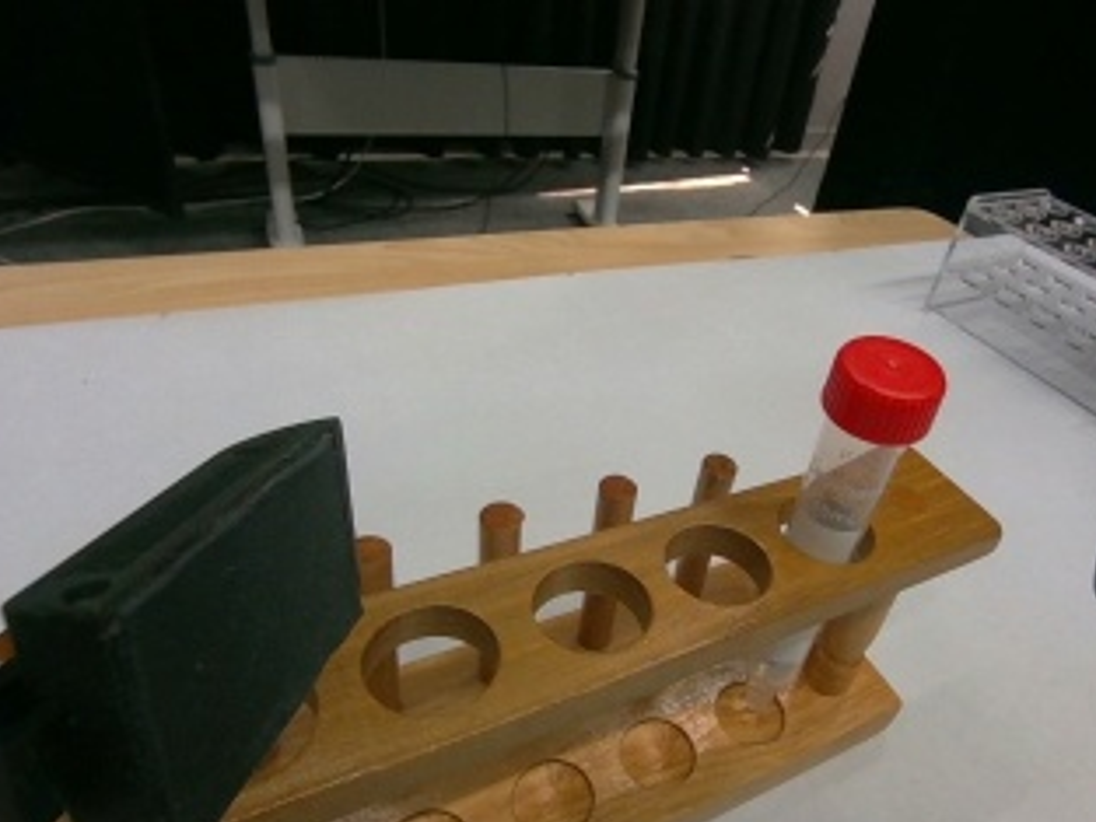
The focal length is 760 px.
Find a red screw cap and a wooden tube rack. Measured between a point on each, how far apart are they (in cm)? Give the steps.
Red screw cap: at (887, 383), depth ≈ 13.8 cm
Wooden tube rack: at (512, 736), depth ≈ 12.6 cm
Gap across the image ≈ 8.9 cm
Depth gap = 13.8 - 12.6 = 1.2 cm
Distance = √(gap across the image² + depth gap²) = √(8.9² + 1.2²) = 9.0 cm
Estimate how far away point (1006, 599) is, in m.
0.286
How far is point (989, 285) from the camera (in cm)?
46.6
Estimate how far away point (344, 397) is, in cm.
31.6
